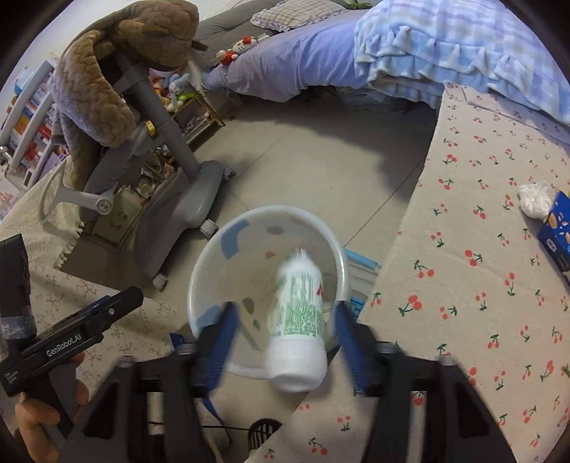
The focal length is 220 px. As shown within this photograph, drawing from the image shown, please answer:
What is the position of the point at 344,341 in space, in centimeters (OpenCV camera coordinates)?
(2.6, 4.1, 9.2)

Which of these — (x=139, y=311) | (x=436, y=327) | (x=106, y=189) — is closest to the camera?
(x=436, y=327)

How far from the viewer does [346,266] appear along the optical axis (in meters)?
0.185

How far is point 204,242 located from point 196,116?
106.0 cm

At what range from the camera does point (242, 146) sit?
40.28 inches

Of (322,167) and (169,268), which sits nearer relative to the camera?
(322,167)

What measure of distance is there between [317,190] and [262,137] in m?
0.539

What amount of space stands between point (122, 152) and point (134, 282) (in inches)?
29.37

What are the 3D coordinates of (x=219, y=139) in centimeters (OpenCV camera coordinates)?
(-43.4, -72.2, 124.1)

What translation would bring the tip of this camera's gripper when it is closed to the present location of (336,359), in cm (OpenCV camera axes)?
(3.5, 4.4, 1.6)

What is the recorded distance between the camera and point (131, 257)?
1.104m

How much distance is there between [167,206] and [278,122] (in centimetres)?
67.1

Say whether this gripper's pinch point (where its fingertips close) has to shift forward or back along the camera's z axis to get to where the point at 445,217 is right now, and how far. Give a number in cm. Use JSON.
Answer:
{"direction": "forward", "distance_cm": 1.9}

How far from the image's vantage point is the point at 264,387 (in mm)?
452

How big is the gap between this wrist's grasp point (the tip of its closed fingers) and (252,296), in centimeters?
23.4

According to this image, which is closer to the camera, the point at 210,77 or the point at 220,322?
the point at 220,322

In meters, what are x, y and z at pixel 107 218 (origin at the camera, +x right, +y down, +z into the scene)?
(-1.236, -0.226, 1.129)

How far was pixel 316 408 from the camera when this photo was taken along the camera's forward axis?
0.433 ft

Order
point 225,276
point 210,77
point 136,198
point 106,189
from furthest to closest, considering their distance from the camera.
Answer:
point 136,198, point 210,77, point 106,189, point 225,276

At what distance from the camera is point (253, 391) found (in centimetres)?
45.8

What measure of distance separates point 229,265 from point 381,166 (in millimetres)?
533

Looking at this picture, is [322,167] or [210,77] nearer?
[322,167]

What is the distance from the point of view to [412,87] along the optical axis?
1.012 ft

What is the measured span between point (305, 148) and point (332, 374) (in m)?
0.795

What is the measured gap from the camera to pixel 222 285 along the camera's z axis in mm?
290

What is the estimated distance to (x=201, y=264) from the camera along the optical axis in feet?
0.841

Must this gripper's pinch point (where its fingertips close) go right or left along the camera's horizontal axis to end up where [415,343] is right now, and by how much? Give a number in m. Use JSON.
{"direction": "right", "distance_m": 0.088}
